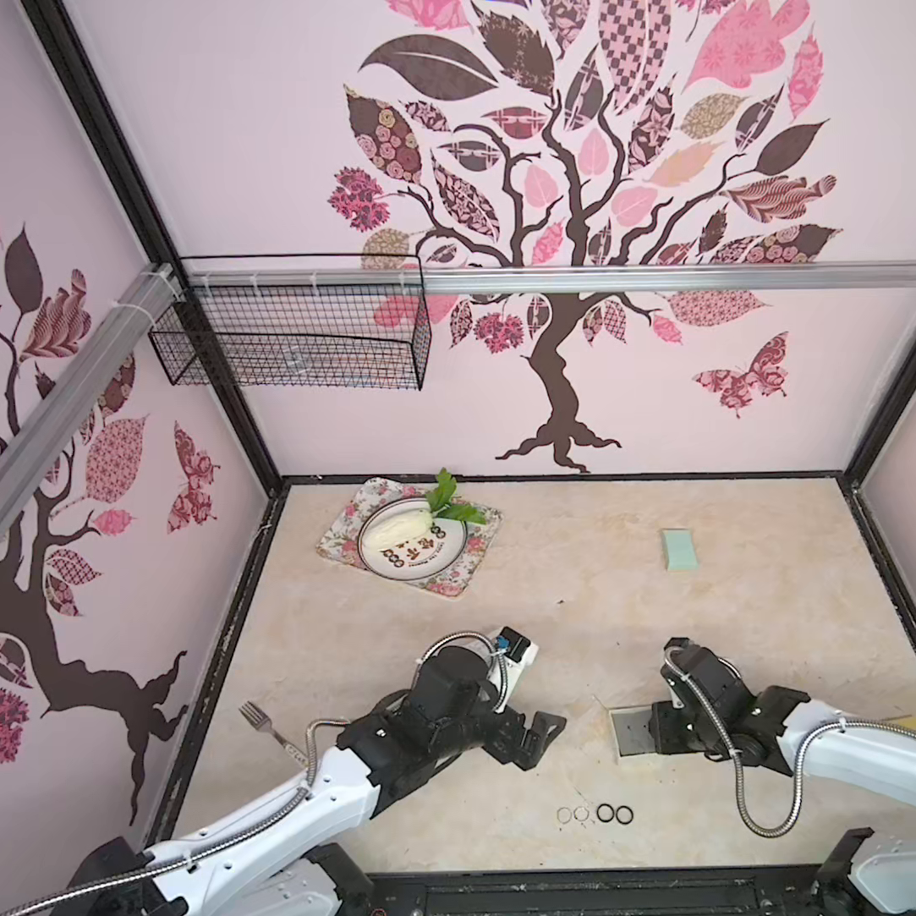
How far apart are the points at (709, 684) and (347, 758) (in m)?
0.385
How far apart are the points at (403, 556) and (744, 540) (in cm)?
62.6
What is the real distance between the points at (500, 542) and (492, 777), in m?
0.424
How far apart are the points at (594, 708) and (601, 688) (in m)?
0.035
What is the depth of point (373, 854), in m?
0.801
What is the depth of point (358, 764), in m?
0.563
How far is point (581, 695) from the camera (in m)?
0.942
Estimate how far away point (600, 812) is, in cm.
83.2
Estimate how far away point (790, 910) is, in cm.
74.3
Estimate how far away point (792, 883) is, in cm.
76.8
